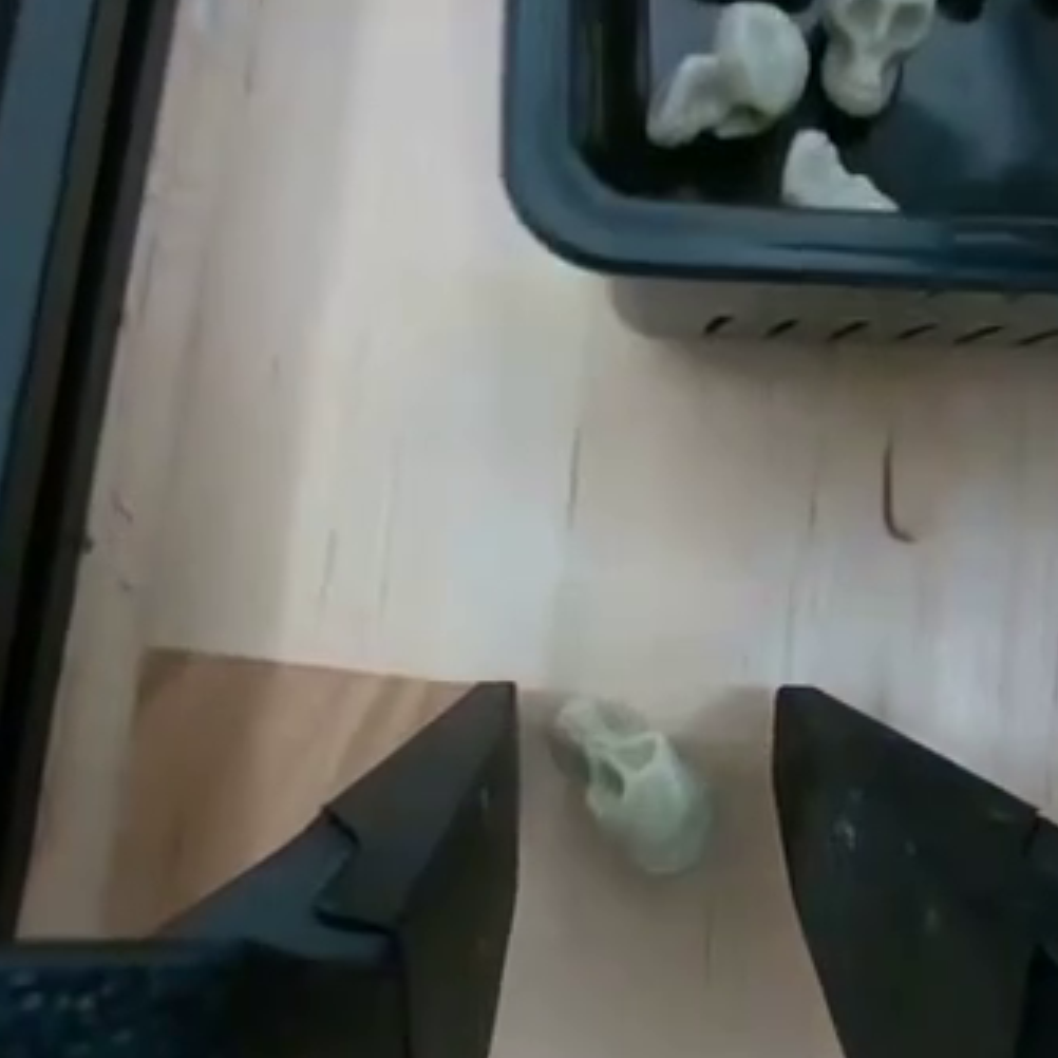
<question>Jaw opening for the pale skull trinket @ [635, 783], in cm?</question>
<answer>1.1 cm</answer>
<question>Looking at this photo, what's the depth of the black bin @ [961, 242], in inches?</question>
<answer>2.6 in</answer>
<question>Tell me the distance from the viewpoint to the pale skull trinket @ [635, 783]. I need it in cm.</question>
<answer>11.0 cm</answer>
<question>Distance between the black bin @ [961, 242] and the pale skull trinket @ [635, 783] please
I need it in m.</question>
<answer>0.065 m</answer>
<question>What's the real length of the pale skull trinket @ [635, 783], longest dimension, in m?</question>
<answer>0.022 m</answer>
